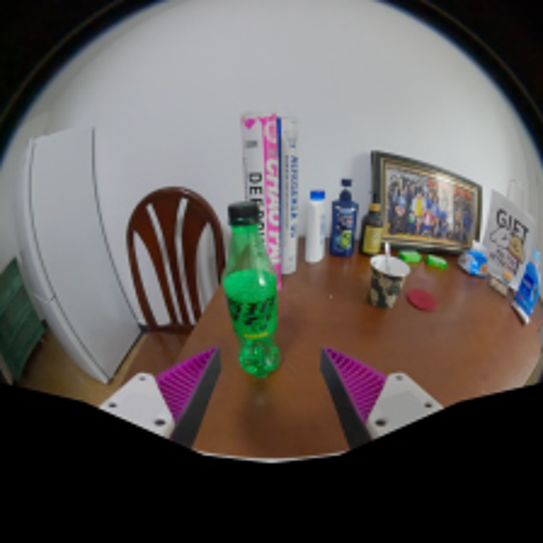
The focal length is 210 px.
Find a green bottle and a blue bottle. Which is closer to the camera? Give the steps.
Green bottle: at (250, 279), depth ≈ 21.5 cm
Blue bottle: at (343, 209), depth ≈ 57.0 cm
Compare the depths: 21.5 < 57.0
Answer: green bottle
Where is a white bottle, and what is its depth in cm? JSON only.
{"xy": [316, 231], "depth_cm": 57.4}
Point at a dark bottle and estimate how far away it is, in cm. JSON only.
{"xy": [372, 224], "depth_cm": 59.2}
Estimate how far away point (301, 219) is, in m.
0.790
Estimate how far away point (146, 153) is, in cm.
69.7
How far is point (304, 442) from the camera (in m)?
0.198
